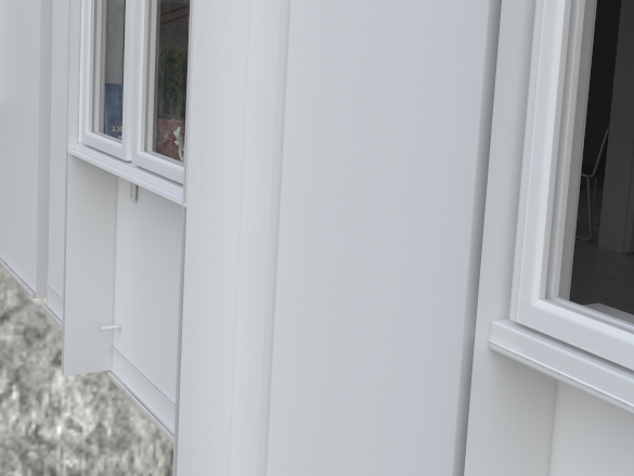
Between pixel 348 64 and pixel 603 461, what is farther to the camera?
pixel 348 64

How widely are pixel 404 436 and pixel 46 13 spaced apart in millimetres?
3048

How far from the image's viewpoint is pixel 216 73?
2.37 metres

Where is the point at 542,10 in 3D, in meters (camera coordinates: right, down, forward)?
(0.32, -0.32, 1.31)

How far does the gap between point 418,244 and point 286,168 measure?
1.84 ft

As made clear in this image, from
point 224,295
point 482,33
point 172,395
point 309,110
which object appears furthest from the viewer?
point 172,395

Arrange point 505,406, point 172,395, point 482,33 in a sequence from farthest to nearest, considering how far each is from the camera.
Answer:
point 172,395, point 482,33, point 505,406

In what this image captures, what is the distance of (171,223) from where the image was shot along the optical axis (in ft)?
9.78

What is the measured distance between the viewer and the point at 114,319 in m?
3.52

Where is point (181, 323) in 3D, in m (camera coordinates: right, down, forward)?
(-0.34, 0.22, 2.49)

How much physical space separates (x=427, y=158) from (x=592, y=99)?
8.53 m

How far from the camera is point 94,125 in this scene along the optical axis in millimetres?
3241

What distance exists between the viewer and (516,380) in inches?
58.4

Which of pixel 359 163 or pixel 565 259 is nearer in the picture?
pixel 565 259

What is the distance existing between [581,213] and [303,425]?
5.75 m

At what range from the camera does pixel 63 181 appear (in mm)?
4036

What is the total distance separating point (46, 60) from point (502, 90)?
11.0 ft

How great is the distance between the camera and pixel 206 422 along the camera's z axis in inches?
101

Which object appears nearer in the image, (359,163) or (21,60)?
(359,163)

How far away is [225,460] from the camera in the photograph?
2606mm

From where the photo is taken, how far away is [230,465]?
2610 millimetres

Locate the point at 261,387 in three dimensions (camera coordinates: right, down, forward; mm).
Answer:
(-135, 369, 2425)

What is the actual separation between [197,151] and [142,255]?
925 millimetres
